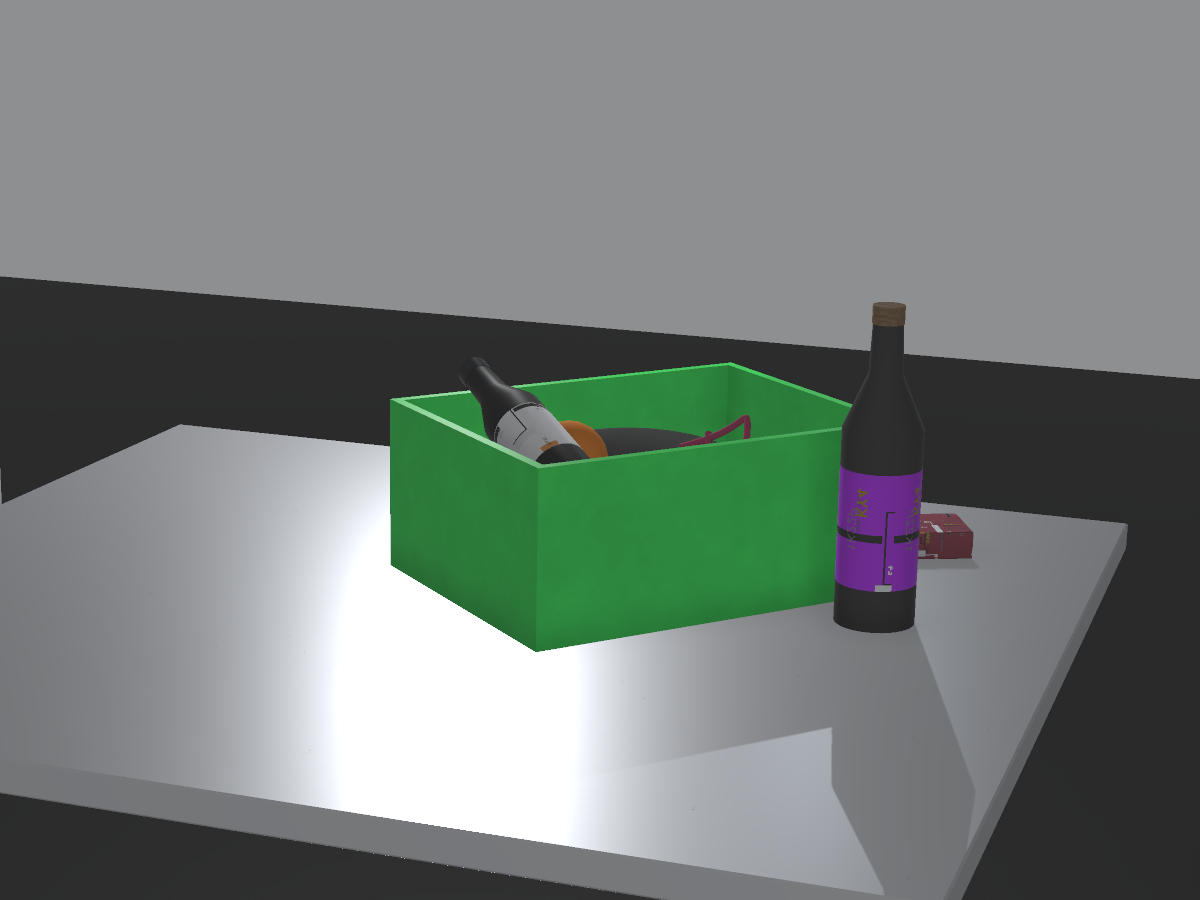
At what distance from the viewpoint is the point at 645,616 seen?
222.3 cm

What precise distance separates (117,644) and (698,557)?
1.745 feet

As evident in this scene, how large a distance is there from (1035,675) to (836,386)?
4432 mm

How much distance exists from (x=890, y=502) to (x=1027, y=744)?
29.5cm

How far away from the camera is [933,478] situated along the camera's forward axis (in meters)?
5.615

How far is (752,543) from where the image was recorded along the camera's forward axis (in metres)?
2.267

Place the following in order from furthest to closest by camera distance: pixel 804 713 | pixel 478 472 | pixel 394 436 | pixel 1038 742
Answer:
pixel 1038 742 > pixel 394 436 > pixel 478 472 > pixel 804 713

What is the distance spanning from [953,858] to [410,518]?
794 millimetres

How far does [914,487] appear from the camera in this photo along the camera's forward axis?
7.285 ft

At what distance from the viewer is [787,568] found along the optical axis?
229.4 centimetres

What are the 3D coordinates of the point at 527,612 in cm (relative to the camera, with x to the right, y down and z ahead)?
(-6.5, 14.6, 217.6)

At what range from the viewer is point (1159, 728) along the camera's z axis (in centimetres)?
404.8

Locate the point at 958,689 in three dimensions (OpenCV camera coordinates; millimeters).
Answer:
(310, 207, 2097)

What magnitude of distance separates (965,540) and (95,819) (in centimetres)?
164.2

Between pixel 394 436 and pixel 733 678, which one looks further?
pixel 394 436

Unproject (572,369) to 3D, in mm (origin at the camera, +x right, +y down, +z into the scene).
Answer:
(-76, -222, 6689)

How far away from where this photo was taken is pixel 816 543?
2305 mm

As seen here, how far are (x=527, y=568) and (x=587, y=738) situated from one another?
0.245 meters

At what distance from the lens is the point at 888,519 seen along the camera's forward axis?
7.268 feet

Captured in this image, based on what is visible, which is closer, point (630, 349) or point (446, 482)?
point (446, 482)

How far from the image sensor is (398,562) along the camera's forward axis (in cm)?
240.3

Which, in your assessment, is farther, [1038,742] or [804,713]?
[1038,742]

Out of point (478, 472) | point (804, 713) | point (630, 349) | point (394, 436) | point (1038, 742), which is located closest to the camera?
point (804, 713)
